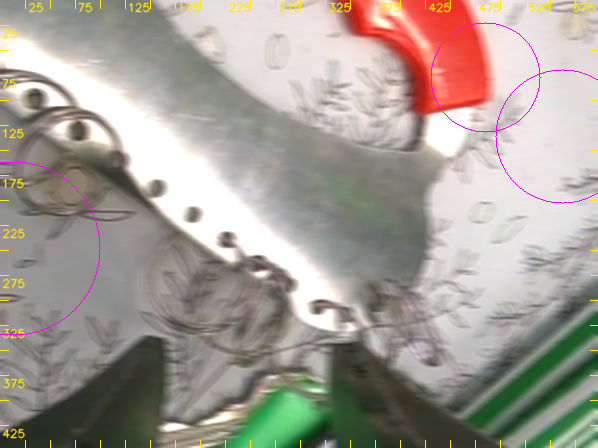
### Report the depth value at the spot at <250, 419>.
The spot at <250, 419> has a depth from the camera of 16.7 cm.

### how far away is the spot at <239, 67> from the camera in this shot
Looking through the camera, the spot at <239, 67> is about 15.1 cm away.

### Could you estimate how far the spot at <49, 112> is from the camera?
The depth at the spot at <49, 112> is 13.5 cm.

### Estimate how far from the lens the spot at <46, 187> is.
Relative to the camera, the spot at <46, 187> sits at a depth of 13.8 cm.

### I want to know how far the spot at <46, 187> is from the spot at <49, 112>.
The distance from the spot at <46, 187> to the spot at <49, 112> is 1.5 cm.

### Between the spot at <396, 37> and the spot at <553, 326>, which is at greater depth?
From the camera's viewpoint, the farther of the spot at <396, 37> and the spot at <553, 326> is the spot at <553, 326>.

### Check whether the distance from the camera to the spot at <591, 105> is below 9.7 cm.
No.

